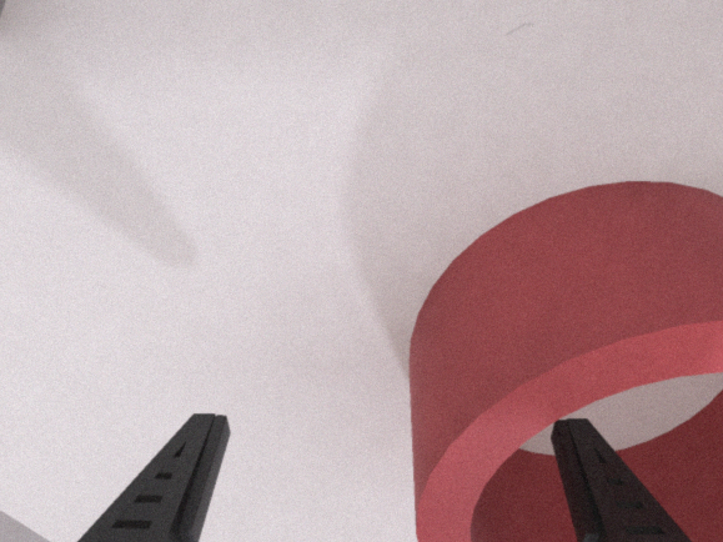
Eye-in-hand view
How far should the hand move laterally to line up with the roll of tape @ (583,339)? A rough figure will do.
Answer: right: 3 cm
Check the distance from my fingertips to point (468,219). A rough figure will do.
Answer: 5 cm
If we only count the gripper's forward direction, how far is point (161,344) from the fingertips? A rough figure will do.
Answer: 3 cm
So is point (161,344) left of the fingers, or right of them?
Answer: left
